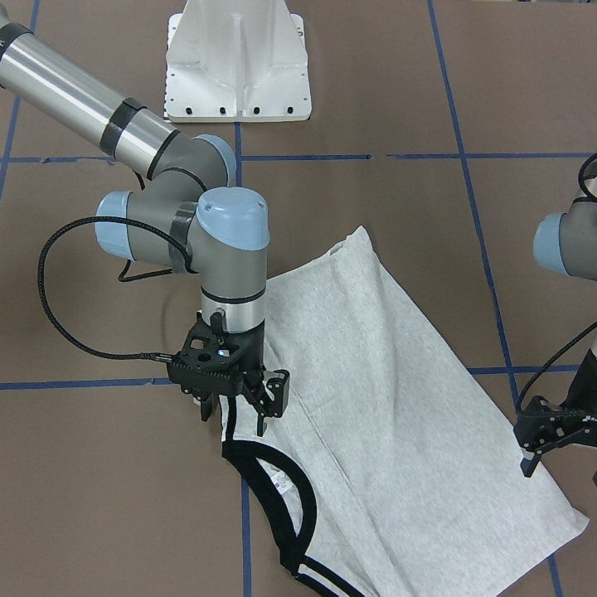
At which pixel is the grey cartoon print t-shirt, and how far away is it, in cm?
(407, 487), 77.0 cm
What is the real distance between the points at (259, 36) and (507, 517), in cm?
83.3
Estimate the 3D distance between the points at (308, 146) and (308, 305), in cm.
31.4
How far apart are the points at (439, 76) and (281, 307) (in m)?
0.59
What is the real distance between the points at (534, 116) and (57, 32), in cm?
92.4
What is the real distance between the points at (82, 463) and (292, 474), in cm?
28.5
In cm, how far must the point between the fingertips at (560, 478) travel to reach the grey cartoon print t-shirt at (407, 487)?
18.9
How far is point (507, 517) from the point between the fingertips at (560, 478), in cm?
9.7
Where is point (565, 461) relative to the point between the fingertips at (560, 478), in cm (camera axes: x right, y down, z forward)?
6.1, 1.0, 11.1
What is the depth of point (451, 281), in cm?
91.8
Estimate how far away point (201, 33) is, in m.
0.99
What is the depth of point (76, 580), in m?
0.72
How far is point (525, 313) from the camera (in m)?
0.90
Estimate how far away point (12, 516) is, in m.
0.75
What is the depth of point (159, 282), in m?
0.89
